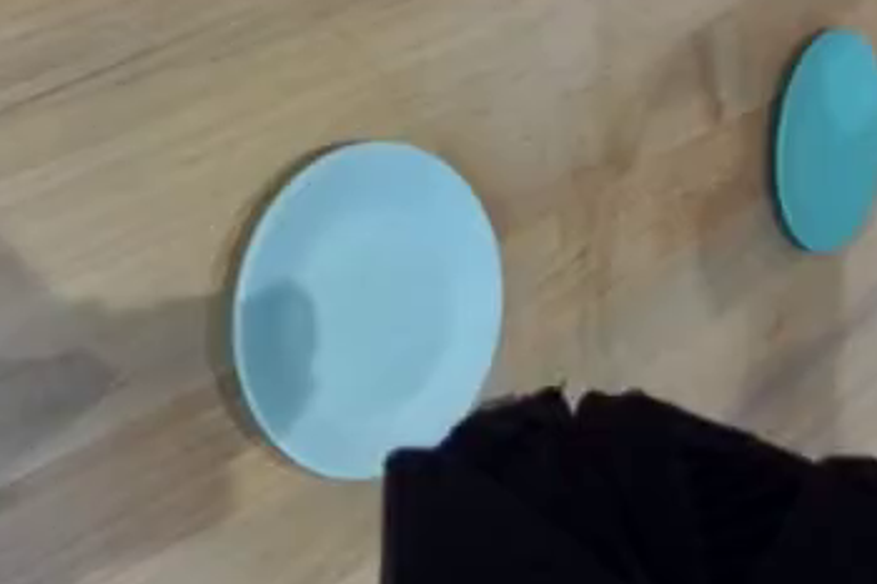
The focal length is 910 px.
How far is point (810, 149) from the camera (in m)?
0.474
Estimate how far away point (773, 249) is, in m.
0.475
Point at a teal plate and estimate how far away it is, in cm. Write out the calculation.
Pixel: (367, 309)
Opposite edges: (368, 144), (368, 477)
Size in the image = 477 - 144 = 333 px
True size ≈ 11.4 cm
Distance from the camera = focal length · true size / size in the image = 910 · 11.4 / 333 = 31.2 cm
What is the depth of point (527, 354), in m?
0.371
